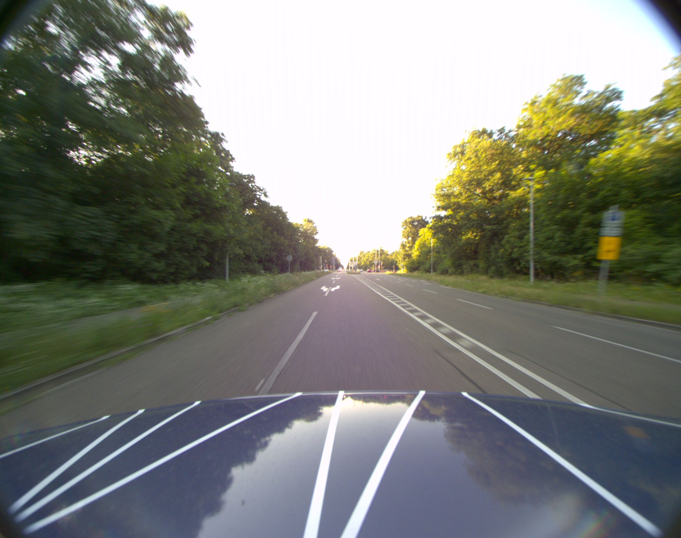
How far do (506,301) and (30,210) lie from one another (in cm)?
2038

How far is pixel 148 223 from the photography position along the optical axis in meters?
10.9

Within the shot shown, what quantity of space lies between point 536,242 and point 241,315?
854 inches

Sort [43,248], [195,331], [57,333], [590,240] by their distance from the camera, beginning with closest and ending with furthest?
[57,333] → [195,331] → [43,248] → [590,240]

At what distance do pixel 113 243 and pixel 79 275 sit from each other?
1.90 meters

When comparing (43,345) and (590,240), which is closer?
(43,345)

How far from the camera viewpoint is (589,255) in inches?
634

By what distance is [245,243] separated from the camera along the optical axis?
26.5 meters

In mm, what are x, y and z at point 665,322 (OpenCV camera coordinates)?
(9471, 1488, 6999)

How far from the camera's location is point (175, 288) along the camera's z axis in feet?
46.3

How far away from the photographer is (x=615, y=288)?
532 inches

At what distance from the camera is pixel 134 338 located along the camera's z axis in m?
5.34

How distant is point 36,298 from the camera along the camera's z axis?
738cm

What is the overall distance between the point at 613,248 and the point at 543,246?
425 inches

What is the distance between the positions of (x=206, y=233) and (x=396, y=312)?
13.3 metres

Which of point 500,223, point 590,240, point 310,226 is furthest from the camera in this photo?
point 310,226

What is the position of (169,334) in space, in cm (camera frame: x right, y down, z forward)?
(-431, 157, 596)

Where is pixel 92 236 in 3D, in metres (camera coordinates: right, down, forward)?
(-8.74, -1.22, 8.39)

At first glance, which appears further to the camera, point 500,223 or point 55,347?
point 500,223

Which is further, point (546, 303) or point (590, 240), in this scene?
point (590, 240)

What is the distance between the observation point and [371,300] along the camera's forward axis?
1191 cm

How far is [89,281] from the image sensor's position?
1058 centimetres

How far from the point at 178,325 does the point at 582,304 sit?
14.4 meters
